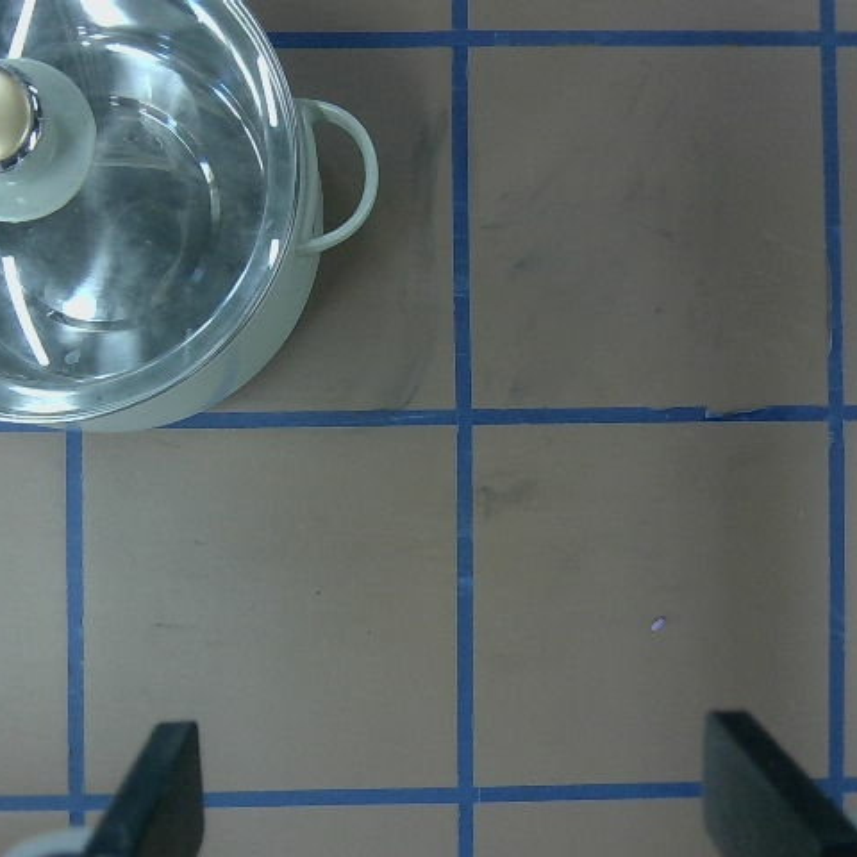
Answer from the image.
How far is the lid at pixel (x=68, y=313) from me, looking through this camera? Tell me briefly.
Approximately 0.437 meters.

My fingers vs the lid at pixel (x=68, y=313): how far apart, left to right? Tell me briefly.
About 0.180 meters left, I think.

To aim straight at the lid at pixel (x=68, y=313), how far up or down in the gripper's frame should the gripper travel? Tell me briefly.
Nudge it 0.093 meters up.

